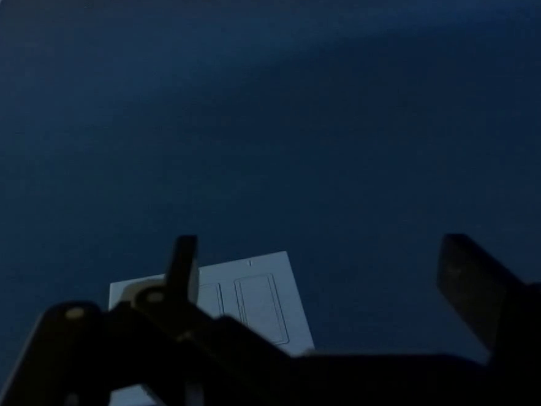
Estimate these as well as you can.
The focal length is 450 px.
Q1. Tell me the distance from the viewpoint to the plate at [295, 310].
A1. 36.8cm

Q2. what depth is the spot at pixel [162, 38] at
A2. 73.9cm

Q3. Okay, the spot at pixel [498, 183] versus the spot at pixel [400, 282]: which one's closer to the camera?
A3. The spot at pixel [400, 282]

Q4. Tell which is farther away: the spot at pixel [535, 232] or the spot at pixel [314, 30].
A4. The spot at pixel [314, 30]

Q5. Please give distance of the plate at [295, 310] from the spot at pixel [387, 162].
A5. 20.3cm

Q6. How far is the spot at pixel [233, 199] from where the picture was taken?
A6. 46.2cm

Q7. Does the spot at pixel [387, 162] sit beyond the 24cm mark from the camera? (Y/N)
A7. Y

Q8. Please determine how far apart the spot at pixel [162, 38] and the spot at pixel [498, 183] are.
A8. 55.4cm

